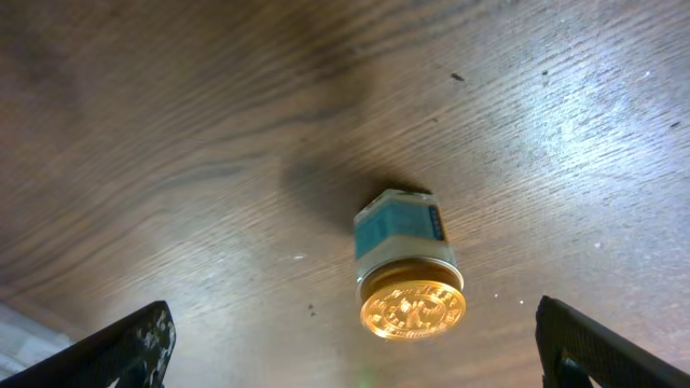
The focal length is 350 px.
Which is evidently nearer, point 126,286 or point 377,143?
point 377,143

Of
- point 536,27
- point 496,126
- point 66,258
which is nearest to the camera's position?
point 536,27

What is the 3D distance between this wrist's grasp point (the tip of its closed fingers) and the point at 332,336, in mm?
157

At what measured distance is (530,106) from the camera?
13.2cm

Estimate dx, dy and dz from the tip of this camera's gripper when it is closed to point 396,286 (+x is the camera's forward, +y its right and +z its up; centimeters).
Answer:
(2.7, 1.9, 0.2)

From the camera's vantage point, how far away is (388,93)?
131 millimetres

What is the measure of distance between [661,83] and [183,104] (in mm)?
177

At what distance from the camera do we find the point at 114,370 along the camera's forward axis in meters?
0.071

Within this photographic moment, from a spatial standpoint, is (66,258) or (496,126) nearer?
(496,126)

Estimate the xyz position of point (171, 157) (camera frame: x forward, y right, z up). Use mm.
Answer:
(153, -74, 15)

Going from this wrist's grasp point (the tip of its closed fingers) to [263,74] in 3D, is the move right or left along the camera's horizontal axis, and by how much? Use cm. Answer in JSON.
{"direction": "left", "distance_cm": 2.9}

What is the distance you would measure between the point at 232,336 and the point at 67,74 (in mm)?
185

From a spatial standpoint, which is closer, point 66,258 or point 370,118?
point 370,118

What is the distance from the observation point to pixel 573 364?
78 mm

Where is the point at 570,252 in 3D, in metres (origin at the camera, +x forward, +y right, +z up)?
(0.180, 0.119, -0.031)

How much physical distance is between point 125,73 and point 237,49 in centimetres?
4.6

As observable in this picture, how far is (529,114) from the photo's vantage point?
134 mm

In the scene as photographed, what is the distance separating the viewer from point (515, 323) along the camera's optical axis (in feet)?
0.725

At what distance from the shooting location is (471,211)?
165 millimetres

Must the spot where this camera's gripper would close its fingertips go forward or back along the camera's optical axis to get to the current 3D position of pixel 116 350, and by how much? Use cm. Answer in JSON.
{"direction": "back", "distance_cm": 2.3}

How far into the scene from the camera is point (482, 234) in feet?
0.570

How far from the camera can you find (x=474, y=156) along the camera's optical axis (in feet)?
0.481

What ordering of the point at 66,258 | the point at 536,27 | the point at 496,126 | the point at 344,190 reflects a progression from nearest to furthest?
the point at 536,27 → the point at 496,126 → the point at 344,190 → the point at 66,258

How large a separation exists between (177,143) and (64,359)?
0.100m

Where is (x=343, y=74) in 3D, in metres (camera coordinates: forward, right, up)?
(0.127, 0.001, 0.043)

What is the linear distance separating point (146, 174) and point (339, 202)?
0.292 ft

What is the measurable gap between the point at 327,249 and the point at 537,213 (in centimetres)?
10.4
